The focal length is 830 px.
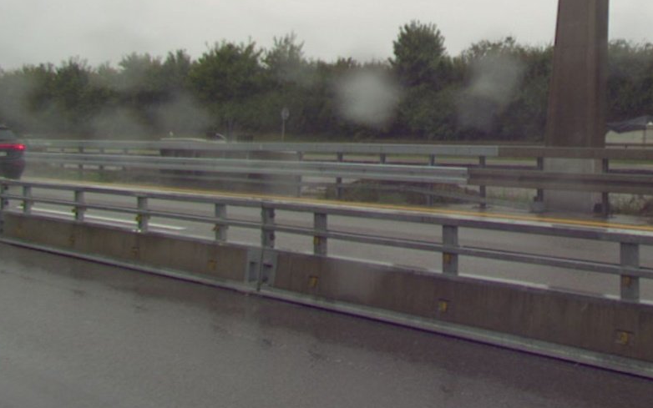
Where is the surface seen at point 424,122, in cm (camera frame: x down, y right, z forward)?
(-471, 582, 4889)

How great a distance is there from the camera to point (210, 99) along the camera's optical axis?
67341 mm

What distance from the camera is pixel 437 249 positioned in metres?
10.1

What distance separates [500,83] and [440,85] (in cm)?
416

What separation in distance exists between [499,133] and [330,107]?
1328 cm

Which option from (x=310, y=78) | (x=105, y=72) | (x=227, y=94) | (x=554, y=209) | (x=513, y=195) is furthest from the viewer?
(x=105, y=72)

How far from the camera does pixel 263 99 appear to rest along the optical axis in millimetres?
63069

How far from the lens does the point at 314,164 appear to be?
18.4m

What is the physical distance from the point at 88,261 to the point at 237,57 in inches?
2267

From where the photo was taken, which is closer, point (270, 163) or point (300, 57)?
point (270, 163)

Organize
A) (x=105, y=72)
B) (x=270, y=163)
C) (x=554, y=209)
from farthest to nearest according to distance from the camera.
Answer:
1. (x=105, y=72)
2. (x=270, y=163)
3. (x=554, y=209)

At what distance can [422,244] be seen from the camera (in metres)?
10.7

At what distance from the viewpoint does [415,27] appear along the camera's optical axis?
53.4 metres

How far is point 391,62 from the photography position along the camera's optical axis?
2132 inches

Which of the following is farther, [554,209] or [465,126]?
[465,126]

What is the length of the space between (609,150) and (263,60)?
51.8 metres

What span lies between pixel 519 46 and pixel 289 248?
3939 centimetres

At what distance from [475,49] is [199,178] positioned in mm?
30894

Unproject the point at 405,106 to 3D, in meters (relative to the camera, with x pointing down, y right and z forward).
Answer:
(-5.81, 4.87, 50.85)

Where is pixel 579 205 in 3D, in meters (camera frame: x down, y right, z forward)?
(0.05, 4.60, 14.75)

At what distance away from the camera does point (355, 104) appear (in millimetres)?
54352

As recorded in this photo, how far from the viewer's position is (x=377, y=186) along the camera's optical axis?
1751 cm

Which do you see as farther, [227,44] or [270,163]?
[227,44]
